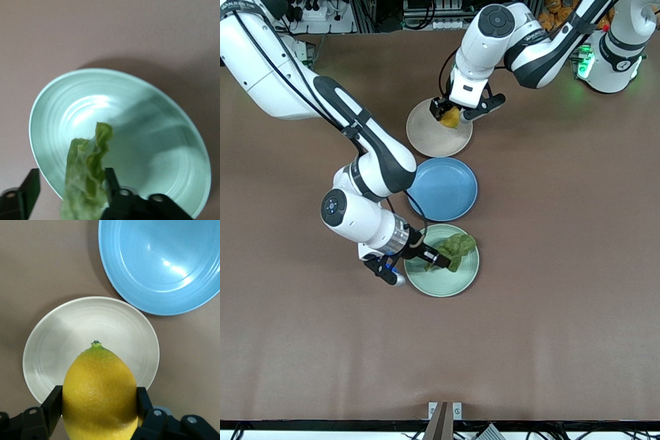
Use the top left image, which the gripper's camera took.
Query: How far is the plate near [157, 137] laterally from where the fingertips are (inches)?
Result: Roughly 3.2 inches to the right.
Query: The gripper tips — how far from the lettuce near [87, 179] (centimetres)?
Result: Looks like 1.6 centimetres.
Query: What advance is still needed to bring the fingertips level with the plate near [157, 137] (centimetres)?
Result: About 0.8 centimetres along the axis.
